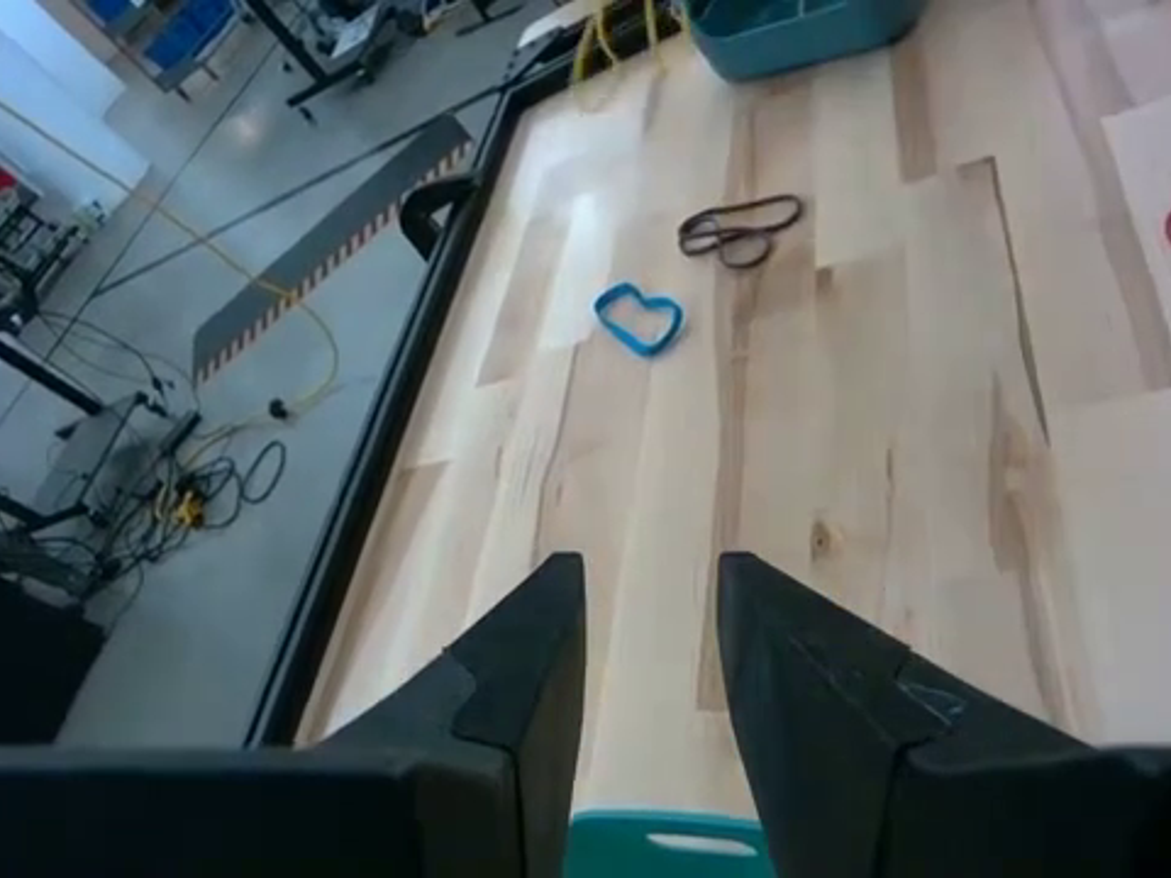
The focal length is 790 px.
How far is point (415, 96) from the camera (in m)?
3.67
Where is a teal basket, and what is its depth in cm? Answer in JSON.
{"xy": [772, 40], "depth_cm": 49.2}
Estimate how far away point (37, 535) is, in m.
2.83
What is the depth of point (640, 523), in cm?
36.8
